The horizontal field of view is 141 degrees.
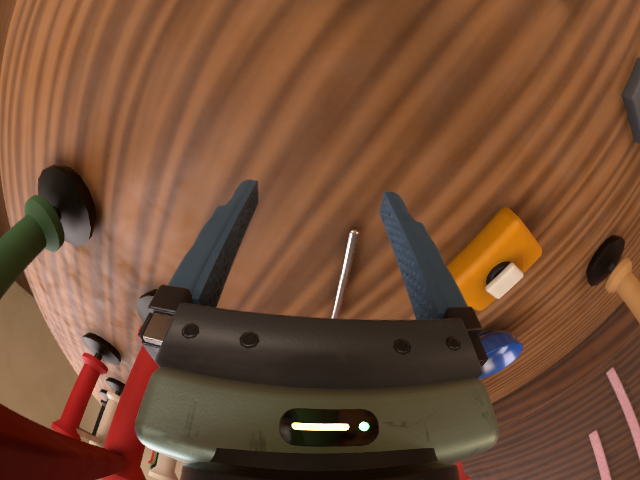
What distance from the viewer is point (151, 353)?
2.45 inches

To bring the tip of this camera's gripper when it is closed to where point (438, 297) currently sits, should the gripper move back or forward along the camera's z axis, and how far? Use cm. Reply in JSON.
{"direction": "back", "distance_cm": 7.8}

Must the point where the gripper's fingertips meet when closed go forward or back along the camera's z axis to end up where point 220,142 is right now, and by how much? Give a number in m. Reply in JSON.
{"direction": "forward", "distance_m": 0.024}

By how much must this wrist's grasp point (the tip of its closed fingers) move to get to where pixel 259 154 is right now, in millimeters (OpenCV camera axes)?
(-49, -40, 31)

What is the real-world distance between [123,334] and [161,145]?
1.306 feet

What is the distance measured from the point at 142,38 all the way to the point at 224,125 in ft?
0.374

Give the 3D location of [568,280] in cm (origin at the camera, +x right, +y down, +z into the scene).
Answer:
(42.2, 6.9, 29.2)

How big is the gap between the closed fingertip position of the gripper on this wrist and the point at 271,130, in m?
0.071

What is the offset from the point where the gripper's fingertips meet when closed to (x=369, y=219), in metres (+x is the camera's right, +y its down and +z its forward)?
(0.045, 0.010, 0.066)

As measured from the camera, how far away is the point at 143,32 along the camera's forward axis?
0.416ft

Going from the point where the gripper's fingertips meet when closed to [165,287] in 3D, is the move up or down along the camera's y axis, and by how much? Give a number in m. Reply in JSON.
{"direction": "down", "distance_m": 0.044}

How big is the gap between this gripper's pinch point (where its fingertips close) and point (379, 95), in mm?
91

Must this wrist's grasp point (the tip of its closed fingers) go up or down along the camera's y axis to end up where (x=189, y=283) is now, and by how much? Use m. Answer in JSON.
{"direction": "down", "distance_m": 0.043}

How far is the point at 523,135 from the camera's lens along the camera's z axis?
17.6cm

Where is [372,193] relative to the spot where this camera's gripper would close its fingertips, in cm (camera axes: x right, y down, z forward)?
(4.5, -1.2, 5.1)

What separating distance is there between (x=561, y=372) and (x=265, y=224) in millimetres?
955

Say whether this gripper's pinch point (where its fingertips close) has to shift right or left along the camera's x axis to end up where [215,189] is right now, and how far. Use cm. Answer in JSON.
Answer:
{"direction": "left", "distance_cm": 9.3}

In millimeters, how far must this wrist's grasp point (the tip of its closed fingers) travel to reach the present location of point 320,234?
79

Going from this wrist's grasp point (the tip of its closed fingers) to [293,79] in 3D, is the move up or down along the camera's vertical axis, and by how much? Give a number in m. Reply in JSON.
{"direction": "up", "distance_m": 0.089}

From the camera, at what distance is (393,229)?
0.138 m
